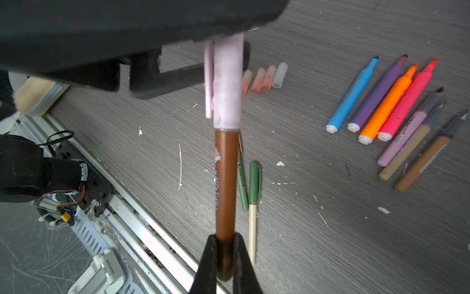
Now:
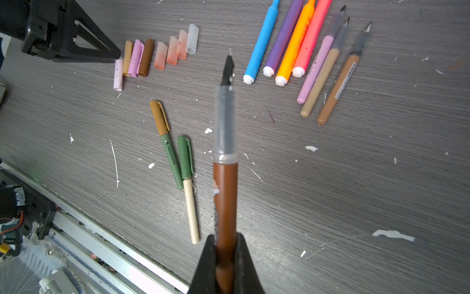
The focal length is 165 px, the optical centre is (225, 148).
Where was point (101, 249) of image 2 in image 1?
[152, 241]
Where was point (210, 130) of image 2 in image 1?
[282, 164]
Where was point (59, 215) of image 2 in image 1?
[116, 198]
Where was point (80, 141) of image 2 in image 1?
[148, 137]
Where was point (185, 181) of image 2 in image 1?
[251, 205]
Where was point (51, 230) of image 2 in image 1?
[106, 210]
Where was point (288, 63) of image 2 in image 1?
[376, 126]
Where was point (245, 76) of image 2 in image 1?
[330, 126]
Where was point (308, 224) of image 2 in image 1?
[367, 280]
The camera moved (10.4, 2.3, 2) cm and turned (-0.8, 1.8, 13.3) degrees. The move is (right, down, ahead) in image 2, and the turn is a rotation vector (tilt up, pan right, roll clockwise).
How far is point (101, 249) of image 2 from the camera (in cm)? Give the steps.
In image 1: (152, 241)
Lens distortion: small, but non-square pixels can throw off triangulation
Depth by eye ≈ 26.6 cm
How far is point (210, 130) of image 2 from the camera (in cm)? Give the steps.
In image 1: (282, 164)
Lens distortion: small
With the camera's turn undone = (282, 164) rotated by (0.8, -1.8, -13.3) degrees = (278, 149)
Disparity in x = 278 - 210 = 68 px
Pixels from centre = 278 - 225 = 53 px
Depth = (focal length * move right - pixels from centre * move ahead) / disparity = (165 * 10.4 - 53 * 2) / 68 = (1716 - 106) / 68 = 1610 / 68 = 23.7 cm
